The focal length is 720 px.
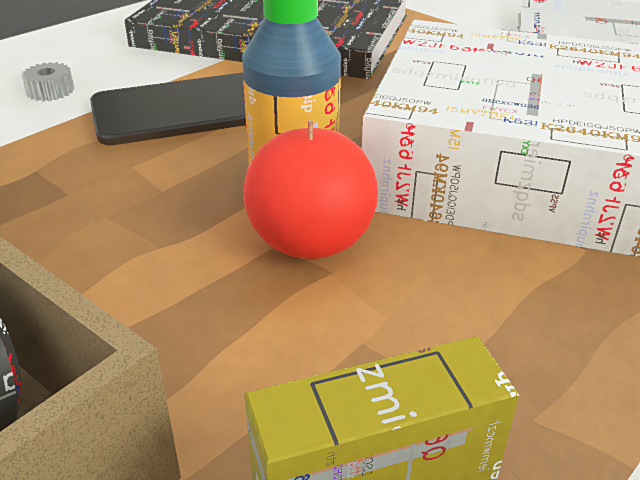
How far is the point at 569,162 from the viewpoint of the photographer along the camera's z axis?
0.38 metres

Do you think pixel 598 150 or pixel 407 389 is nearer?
pixel 407 389

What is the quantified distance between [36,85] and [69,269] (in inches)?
8.56

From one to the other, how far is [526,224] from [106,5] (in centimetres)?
240.9

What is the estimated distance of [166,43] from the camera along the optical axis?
622mm

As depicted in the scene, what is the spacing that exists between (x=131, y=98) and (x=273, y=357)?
0.28 m

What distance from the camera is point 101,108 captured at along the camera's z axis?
0.53 m

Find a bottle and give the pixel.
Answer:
(290, 74)

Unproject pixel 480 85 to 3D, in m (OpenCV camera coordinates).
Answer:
(0.096, -0.093, 0.431)

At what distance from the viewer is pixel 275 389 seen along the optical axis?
22.2cm

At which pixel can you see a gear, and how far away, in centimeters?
[48, 81], 54.5 centimeters

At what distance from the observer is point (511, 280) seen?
38.8cm

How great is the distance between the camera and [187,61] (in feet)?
2.01

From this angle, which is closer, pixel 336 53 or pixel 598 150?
pixel 598 150

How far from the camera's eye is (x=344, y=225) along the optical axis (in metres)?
0.37

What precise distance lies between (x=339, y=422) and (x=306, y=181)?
16.8cm

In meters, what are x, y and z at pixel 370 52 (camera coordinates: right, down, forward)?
(0.040, -0.149, 0.572)

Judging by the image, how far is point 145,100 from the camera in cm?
53.6

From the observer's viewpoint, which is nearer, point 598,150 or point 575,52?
point 598,150
